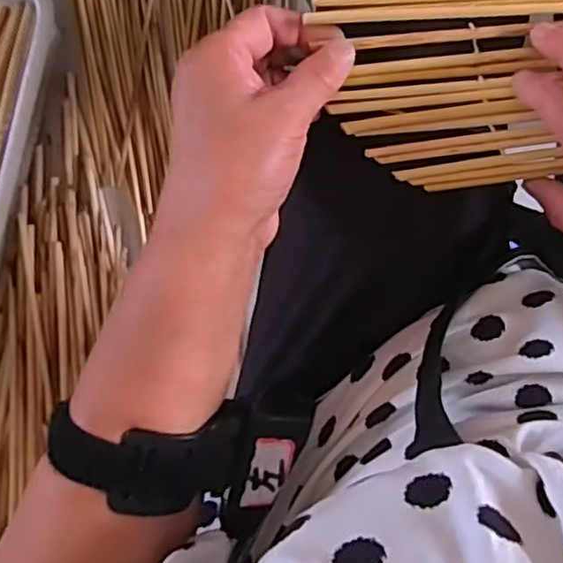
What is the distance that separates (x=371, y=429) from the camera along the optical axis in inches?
13.31

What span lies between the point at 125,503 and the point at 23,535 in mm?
42

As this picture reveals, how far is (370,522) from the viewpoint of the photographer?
0.24 metres

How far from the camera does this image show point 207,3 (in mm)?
771

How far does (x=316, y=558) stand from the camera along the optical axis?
0.23 metres

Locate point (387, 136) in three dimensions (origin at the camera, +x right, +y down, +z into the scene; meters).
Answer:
(0.056, -0.076, 0.335)

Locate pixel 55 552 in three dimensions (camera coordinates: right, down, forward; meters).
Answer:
(-0.089, 0.109, 0.315)

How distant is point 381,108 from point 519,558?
213 mm

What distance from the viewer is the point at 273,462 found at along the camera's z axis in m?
0.33

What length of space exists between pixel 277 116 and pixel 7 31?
601mm

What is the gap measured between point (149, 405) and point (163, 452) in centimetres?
2.1

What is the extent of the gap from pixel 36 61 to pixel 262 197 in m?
0.52

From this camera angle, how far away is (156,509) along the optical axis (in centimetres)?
31.3

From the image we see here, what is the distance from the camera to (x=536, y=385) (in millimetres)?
313

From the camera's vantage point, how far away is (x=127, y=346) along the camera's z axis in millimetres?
305

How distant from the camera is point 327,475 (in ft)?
1.15

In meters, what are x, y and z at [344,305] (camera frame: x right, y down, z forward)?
(0.038, 0.011, 0.376)
